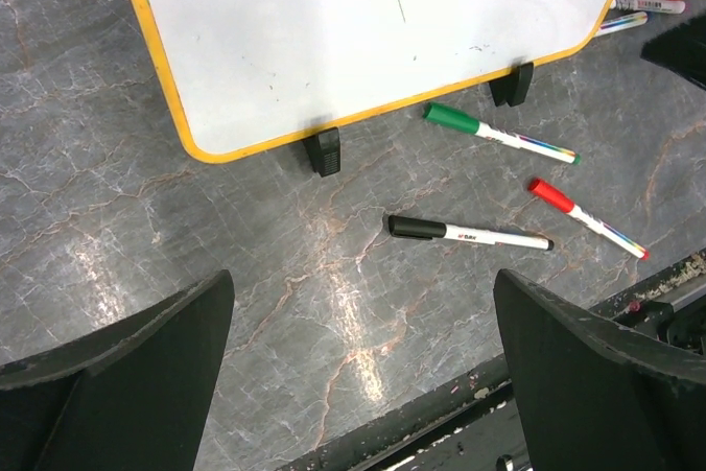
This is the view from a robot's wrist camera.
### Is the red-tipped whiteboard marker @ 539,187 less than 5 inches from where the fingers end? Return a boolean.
False

